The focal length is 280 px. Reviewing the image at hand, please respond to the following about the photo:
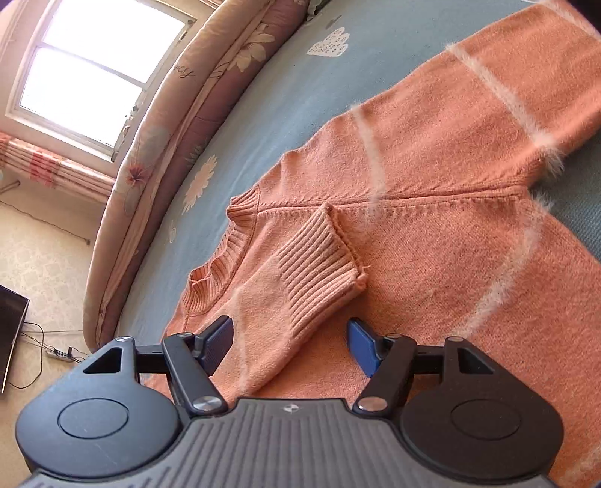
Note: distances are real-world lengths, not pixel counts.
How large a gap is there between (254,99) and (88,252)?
232.7 centimetres

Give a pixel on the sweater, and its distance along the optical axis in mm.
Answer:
(431, 187), 133 mm

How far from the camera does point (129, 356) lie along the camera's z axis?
0.07 m

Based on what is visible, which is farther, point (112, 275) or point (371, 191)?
point (112, 275)

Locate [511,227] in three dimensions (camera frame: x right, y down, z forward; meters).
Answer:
(0.096, -0.013, 0.094)

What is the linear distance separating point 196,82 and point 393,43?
56.3cm

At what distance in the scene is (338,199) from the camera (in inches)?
7.49

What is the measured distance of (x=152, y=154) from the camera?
674 mm

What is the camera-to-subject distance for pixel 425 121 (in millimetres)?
153

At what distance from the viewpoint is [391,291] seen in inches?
5.39

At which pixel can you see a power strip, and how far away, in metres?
(60, 353), 1.289 metres

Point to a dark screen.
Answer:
(9,334)

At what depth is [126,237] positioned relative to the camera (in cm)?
81.8

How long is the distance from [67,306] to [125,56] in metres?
2.03

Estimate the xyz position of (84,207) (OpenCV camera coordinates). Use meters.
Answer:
(-1.952, -0.474, 2.083)

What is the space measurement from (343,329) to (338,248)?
4.7cm

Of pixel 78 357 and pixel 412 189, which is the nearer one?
pixel 412 189

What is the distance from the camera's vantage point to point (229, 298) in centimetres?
28.1

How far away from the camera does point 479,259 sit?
0.336 feet

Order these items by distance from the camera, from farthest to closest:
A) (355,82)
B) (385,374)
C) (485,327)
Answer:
1. (355,82)
2. (485,327)
3. (385,374)
